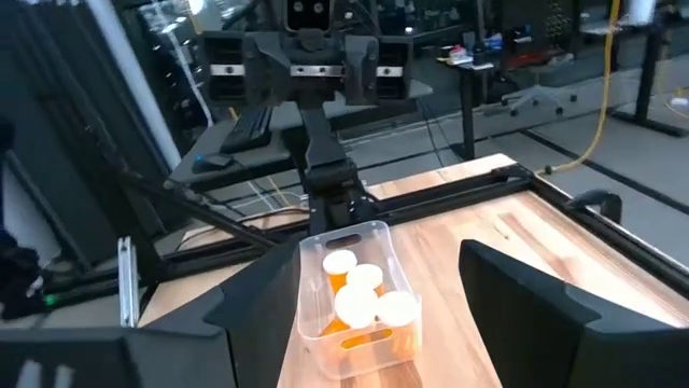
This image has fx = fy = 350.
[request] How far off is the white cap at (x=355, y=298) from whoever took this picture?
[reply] 36.9 cm from the camera.
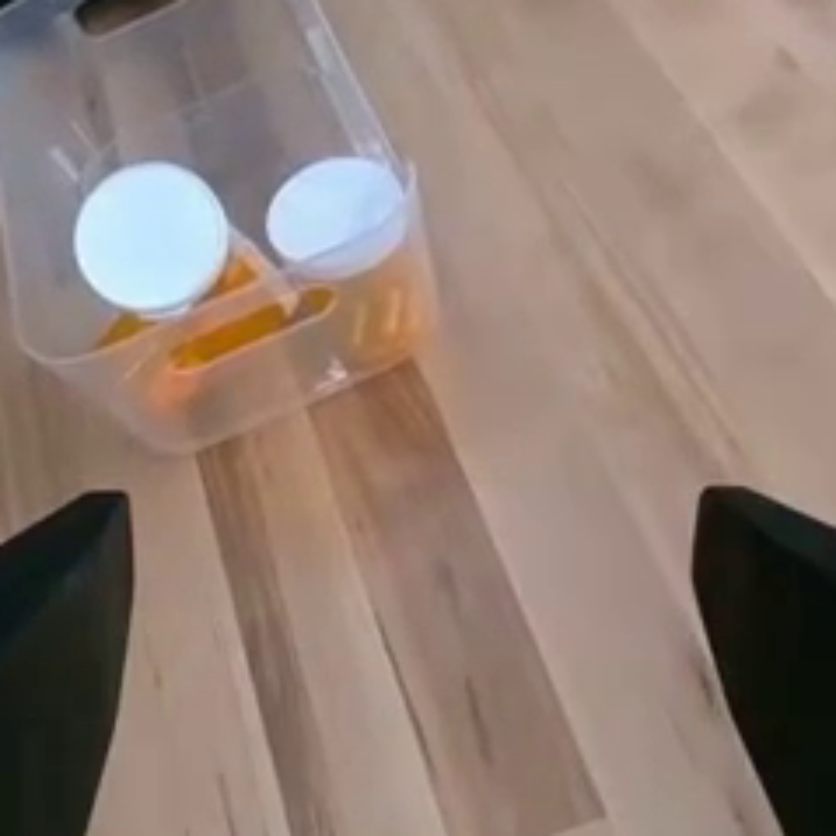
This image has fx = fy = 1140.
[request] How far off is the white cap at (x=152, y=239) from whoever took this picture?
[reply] 32.9 cm from the camera.
